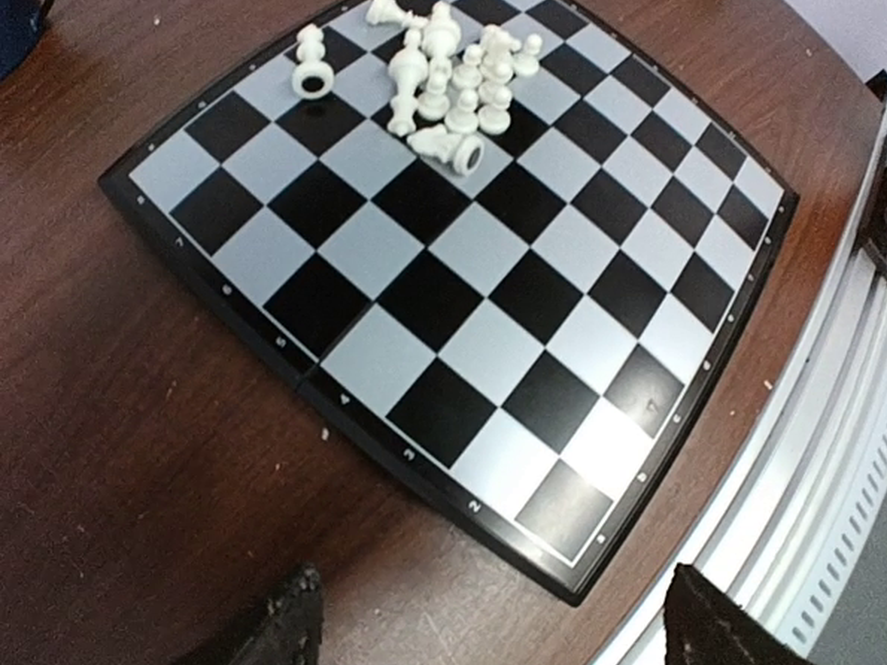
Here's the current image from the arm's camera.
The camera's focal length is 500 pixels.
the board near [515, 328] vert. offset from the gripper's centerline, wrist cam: 0.5 cm up
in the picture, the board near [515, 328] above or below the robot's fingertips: above
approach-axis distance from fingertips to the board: 12.4 cm
